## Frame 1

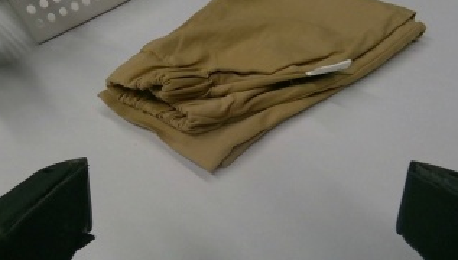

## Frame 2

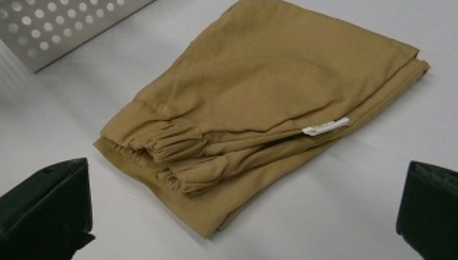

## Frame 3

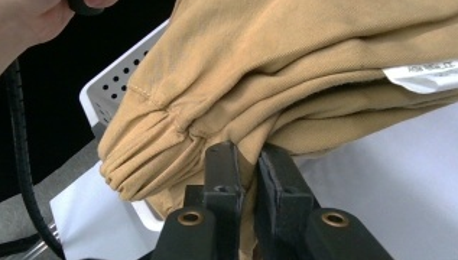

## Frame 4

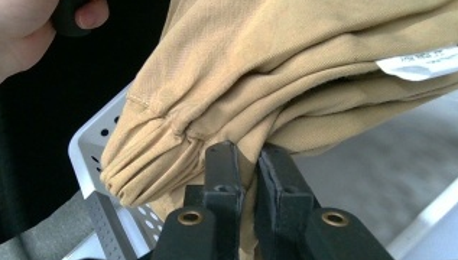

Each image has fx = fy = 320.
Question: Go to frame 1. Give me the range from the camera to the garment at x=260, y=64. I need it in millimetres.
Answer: approx. 238 mm

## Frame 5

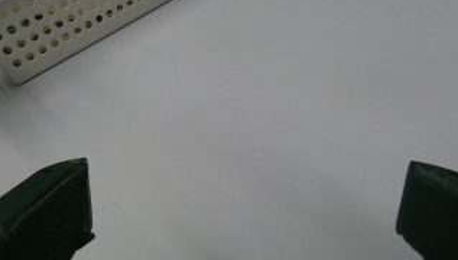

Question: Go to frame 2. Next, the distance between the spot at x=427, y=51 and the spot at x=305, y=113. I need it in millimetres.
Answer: approx. 137 mm

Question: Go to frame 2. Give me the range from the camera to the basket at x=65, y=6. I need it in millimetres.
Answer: approx. 340 mm

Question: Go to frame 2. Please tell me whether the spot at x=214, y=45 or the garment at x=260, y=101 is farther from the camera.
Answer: the spot at x=214, y=45

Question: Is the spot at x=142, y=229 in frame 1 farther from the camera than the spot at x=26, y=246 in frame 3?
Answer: nope

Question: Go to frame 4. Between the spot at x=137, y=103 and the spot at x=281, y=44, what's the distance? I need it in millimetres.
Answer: approx. 61 mm

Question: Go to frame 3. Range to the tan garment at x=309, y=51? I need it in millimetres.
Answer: approx. 90 mm

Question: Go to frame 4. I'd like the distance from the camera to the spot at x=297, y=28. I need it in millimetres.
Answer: approx. 92 mm

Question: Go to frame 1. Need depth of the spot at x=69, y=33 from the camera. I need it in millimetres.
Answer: approx. 367 mm

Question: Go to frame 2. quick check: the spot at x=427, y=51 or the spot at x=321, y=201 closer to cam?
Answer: the spot at x=321, y=201

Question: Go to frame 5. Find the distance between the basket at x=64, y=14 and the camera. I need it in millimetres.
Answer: approx. 340 mm

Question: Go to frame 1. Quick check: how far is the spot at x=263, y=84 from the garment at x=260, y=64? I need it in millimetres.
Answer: approx. 26 mm

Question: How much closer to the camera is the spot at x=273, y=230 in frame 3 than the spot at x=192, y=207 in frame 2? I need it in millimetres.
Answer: 127 mm

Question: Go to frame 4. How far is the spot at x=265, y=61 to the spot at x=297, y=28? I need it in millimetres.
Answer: approx. 13 mm

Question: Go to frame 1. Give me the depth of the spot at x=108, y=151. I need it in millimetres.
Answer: approx. 226 mm

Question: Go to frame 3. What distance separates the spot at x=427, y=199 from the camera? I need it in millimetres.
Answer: approx. 250 mm

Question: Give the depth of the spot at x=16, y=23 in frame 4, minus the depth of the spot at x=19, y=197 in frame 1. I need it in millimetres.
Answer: 104 mm

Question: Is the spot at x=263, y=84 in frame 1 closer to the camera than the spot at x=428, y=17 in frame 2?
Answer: yep

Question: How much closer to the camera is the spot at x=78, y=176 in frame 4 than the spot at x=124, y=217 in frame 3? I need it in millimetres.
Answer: 119 mm

